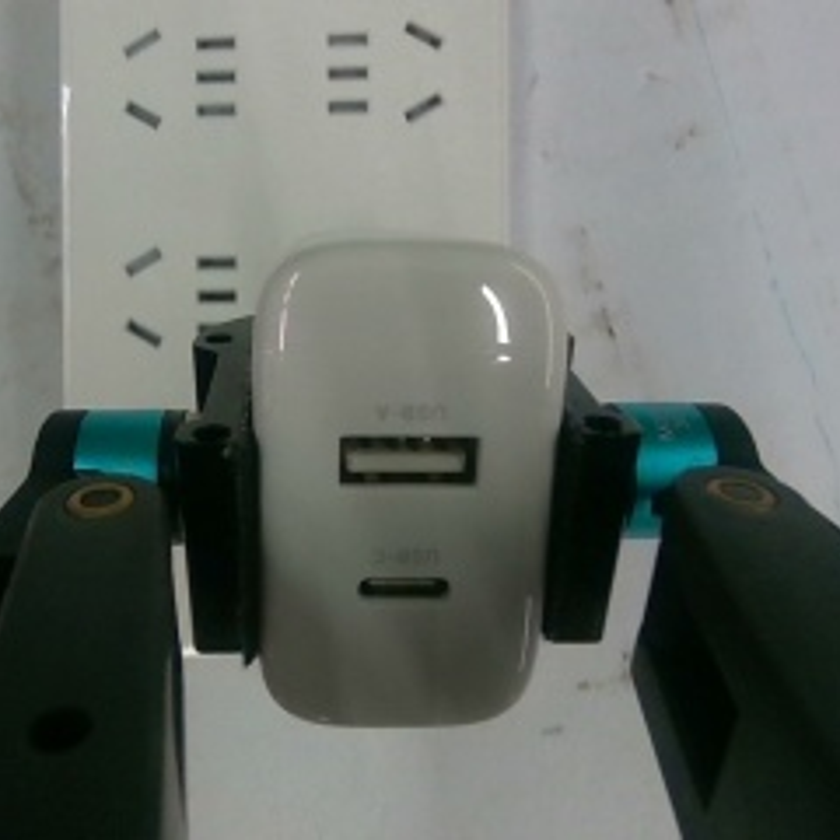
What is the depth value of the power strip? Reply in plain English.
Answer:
Around 14.5 cm.
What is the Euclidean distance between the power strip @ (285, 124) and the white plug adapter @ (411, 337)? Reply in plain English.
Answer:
Close to 7.6 cm.
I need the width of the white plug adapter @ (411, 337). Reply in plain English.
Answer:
Roughly 3.4 cm.
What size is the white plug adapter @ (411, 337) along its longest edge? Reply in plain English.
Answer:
I'd guess 6.0 cm.
